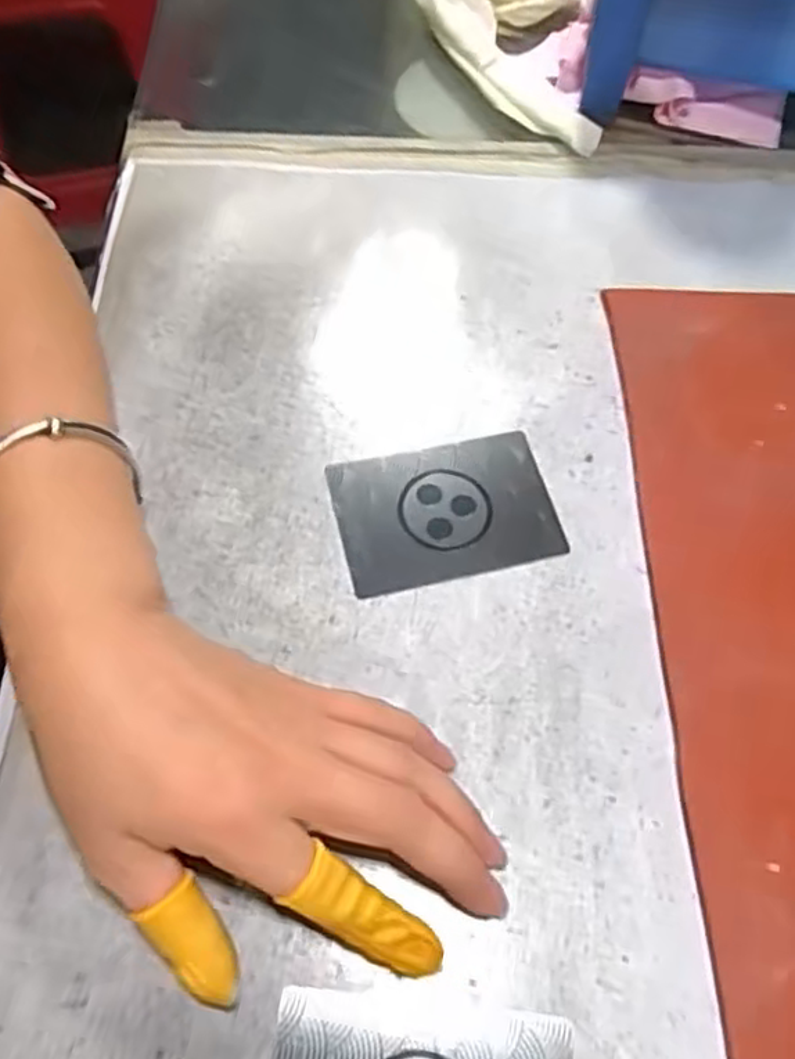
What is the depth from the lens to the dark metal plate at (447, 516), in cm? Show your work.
Opposite edges: (339, 536), (549, 492)
Actual size across the line of sight ≈ 8.6 cm
Size in the image = sqrt((549 - 339)^2 + (536 - 492)^2) = 215 px
Focal length ≈ 850 px
Depth = focal length * actual size / size in the image = 850 * 8.6 / 215 = 34.0 cm
